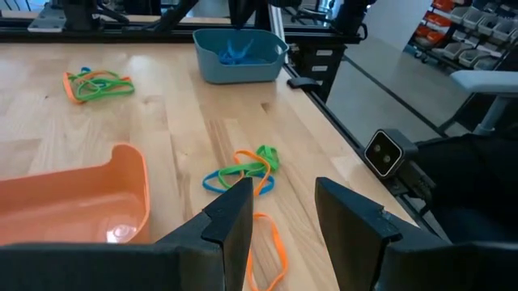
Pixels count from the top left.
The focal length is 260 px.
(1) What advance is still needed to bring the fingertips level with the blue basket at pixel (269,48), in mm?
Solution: 440mm.
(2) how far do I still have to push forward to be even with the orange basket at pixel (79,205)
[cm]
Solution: 10.7cm.
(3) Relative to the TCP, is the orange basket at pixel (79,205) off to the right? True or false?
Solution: False.
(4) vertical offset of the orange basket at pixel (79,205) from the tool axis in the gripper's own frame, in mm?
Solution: Down: 75mm.
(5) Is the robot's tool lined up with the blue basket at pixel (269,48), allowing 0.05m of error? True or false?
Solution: False.
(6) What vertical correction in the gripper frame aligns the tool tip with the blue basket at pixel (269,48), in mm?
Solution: Up: 64mm.
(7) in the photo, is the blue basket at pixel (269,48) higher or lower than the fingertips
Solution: Higher.
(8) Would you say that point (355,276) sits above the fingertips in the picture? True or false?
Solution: False.
